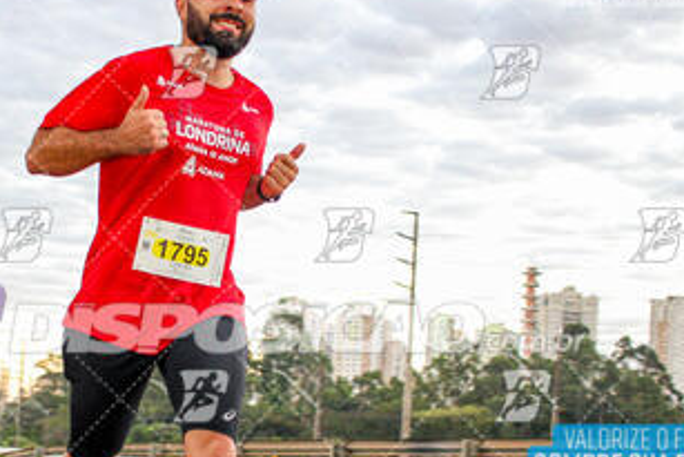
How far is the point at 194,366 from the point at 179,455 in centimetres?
1935

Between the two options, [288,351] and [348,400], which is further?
[348,400]

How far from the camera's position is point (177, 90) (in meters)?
3.71

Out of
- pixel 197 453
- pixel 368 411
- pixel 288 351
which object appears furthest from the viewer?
pixel 368 411

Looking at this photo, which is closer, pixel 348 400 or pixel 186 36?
pixel 186 36

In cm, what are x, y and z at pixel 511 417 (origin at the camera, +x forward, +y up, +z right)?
(2044, -384, 339)

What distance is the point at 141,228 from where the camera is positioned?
3509 mm

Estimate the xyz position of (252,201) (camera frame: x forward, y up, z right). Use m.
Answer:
(4.01, 0.11, -0.36)

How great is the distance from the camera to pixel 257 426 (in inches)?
1013

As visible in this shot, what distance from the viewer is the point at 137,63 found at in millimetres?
3682

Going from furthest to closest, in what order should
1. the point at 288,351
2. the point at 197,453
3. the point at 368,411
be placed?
the point at 368,411 → the point at 288,351 → the point at 197,453

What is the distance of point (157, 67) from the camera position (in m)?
3.71

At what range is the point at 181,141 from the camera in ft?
11.8

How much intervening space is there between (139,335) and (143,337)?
2 cm

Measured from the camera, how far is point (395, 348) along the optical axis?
1224 inches

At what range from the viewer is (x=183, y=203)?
3.57m

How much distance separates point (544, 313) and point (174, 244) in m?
18.3

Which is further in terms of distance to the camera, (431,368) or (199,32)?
(431,368)

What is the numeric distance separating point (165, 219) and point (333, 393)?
26899mm

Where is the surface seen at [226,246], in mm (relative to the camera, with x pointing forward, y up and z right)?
(3630, -65, -429)

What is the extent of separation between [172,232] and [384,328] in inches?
841

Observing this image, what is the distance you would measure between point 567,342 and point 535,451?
7.38 metres

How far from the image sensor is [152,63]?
3707 millimetres
